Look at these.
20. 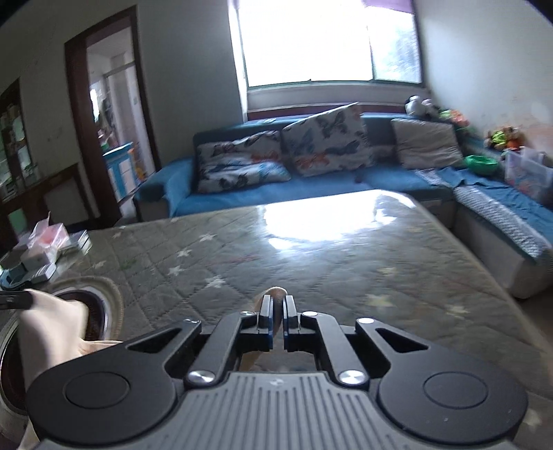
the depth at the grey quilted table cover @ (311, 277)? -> approx. 1.0 feet
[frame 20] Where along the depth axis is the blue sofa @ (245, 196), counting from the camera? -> approx. 4.8 feet
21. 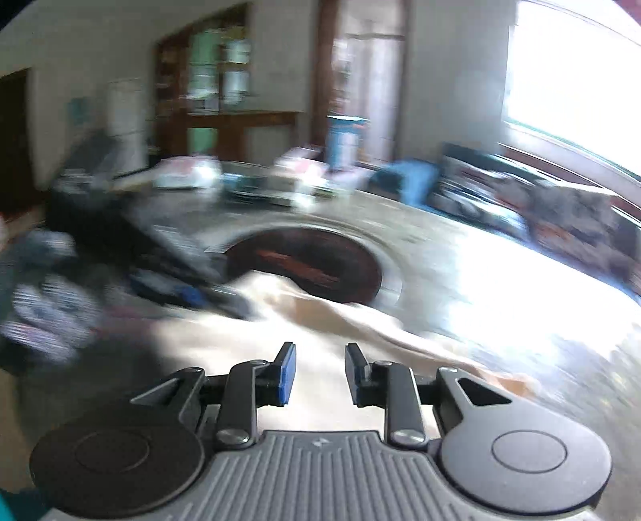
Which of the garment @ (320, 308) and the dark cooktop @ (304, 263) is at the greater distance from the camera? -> the dark cooktop
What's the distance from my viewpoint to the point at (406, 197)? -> approx. 4.6 feet
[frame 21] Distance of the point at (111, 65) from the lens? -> approx. 9.1 feet
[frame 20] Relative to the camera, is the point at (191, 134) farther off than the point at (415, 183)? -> yes
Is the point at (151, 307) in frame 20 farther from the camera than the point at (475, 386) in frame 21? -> yes
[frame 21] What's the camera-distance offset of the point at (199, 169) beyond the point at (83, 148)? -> approx. 1.5 feet
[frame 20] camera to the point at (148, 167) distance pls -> approx. 12.9 feet
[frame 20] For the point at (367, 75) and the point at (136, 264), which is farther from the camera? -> the point at (367, 75)
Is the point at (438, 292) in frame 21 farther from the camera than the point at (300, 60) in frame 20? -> no
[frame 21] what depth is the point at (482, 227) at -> approx. 4.7 feet
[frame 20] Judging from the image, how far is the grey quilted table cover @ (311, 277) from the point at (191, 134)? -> approx. 6.5 feet
